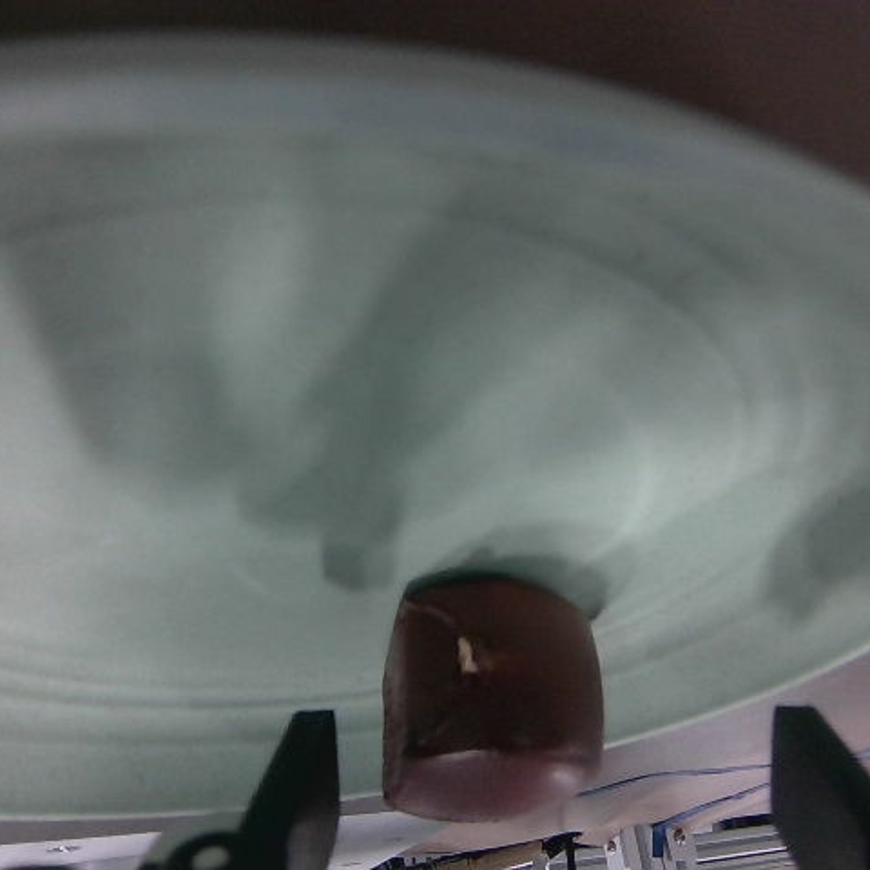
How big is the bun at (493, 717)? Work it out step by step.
Actual size ≈ 4.4 cm
Edges: (493, 575), (493, 818)
Size in pixels = 818 - 575 = 243 px
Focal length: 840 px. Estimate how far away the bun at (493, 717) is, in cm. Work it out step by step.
Depth = focal length × actual size / size in pixels = 840 × 4.4 / 243 = 15.2 cm
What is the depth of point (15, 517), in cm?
11.5
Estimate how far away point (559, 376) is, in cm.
10.6
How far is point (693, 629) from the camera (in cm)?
17.3
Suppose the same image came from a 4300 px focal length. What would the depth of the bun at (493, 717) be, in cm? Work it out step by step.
Depth = focal length × actual size / size in pixels = 4300 × 4.4 / 243 = 77.9 cm
